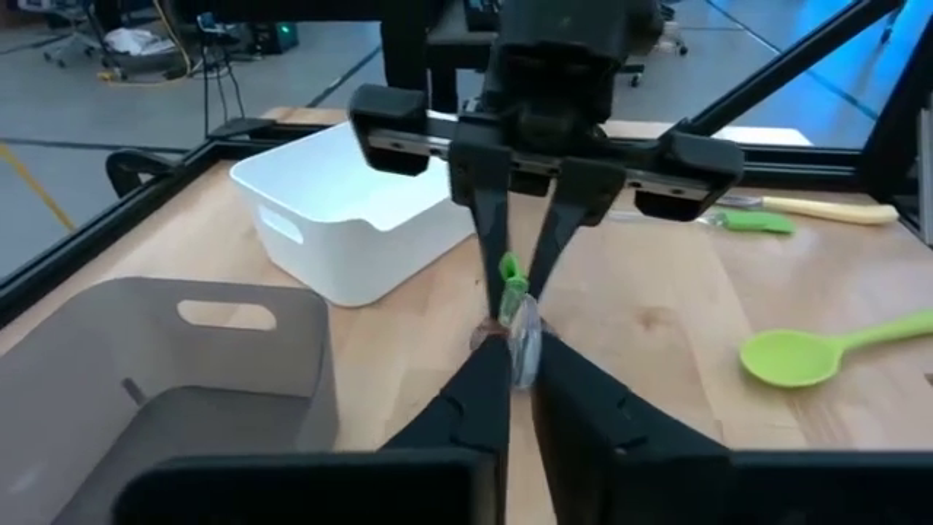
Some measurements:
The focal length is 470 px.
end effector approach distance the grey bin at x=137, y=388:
5.4 in
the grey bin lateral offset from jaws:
left by 8.1 in
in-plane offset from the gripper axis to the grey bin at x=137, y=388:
left by 8.1 in, down by 4.2 in
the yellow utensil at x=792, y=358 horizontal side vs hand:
right
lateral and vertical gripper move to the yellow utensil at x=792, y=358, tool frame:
right by 7.6 in, down by 3.9 in
